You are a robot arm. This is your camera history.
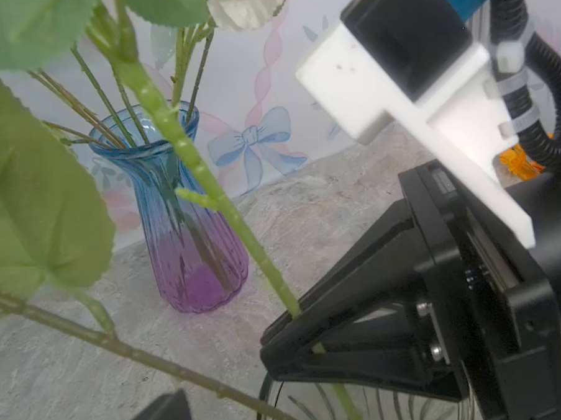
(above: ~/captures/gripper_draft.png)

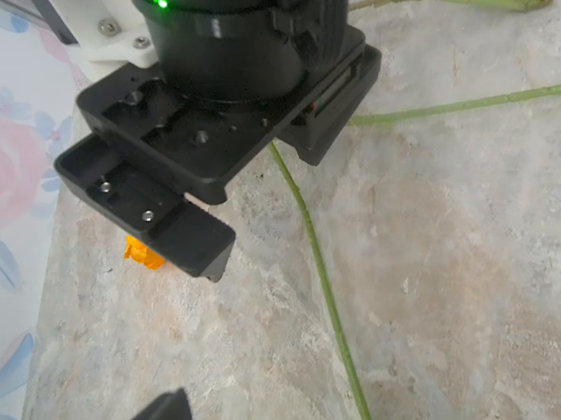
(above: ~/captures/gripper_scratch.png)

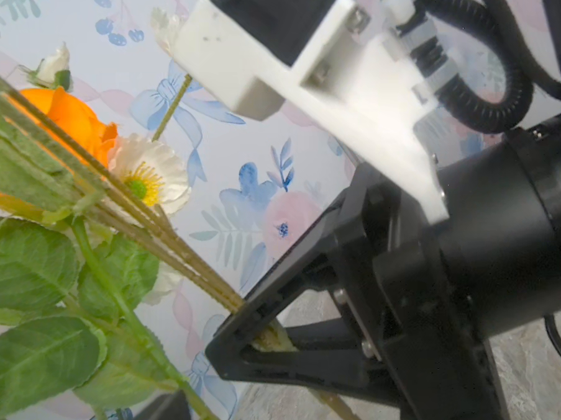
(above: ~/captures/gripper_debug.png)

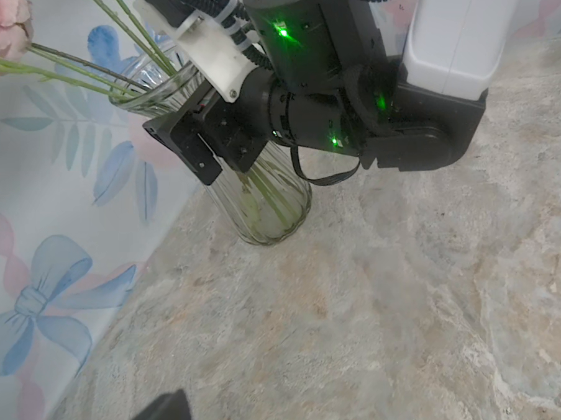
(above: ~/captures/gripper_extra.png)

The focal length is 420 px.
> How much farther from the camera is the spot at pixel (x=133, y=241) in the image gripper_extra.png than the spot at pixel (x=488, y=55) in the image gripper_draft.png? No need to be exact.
54 cm
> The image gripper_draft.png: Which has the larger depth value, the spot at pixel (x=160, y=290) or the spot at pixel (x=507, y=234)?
The spot at pixel (x=160, y=290)
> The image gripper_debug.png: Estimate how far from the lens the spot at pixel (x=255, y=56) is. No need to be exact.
12 cm
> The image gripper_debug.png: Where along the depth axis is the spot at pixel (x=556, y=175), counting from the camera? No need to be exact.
11 cm
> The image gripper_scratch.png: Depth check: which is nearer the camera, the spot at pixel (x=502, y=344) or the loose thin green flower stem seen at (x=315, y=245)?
The spot at pixel (x=502, y=344)
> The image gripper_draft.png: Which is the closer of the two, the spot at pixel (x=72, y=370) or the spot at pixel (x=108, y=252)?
The spot at pixel (x=108, y=252)
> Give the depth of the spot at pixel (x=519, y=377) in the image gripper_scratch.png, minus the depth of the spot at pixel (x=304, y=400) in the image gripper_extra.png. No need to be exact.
-18 cm
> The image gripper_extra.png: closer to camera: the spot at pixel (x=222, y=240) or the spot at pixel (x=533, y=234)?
The spot at pixel (x=533, y=234)
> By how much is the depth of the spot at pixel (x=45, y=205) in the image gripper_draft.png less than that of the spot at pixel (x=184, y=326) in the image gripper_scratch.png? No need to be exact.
22 cm
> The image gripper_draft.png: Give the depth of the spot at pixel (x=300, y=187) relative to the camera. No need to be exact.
71 cm
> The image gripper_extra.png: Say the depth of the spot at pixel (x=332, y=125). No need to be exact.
29 cm
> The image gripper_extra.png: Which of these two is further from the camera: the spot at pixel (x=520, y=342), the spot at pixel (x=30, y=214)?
The spot at pixel (x=30, y=214)
